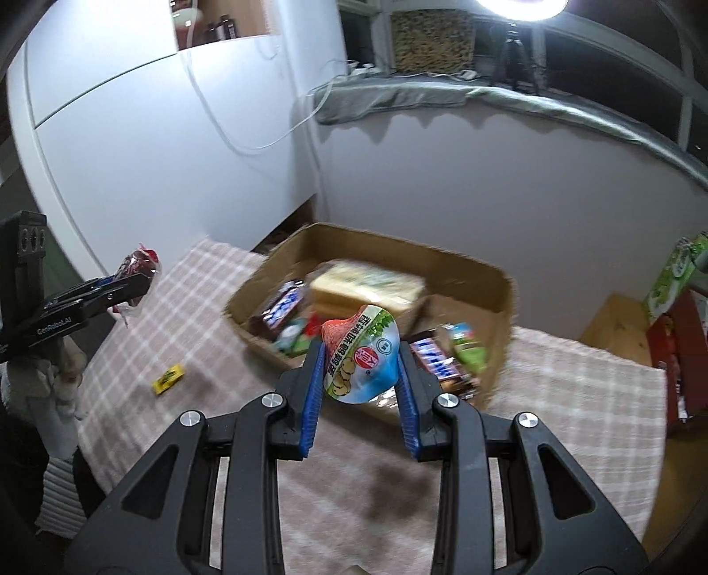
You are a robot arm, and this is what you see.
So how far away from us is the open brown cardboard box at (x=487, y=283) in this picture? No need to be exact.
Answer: ~10 inches
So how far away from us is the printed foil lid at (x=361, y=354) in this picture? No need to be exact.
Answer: ~4 inches
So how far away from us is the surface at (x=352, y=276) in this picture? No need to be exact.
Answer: ~11 inches
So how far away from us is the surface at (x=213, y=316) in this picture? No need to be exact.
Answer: ~13 inches
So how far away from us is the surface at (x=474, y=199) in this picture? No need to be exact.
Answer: ~23 inches
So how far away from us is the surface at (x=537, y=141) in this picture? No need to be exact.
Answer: ~17 inches
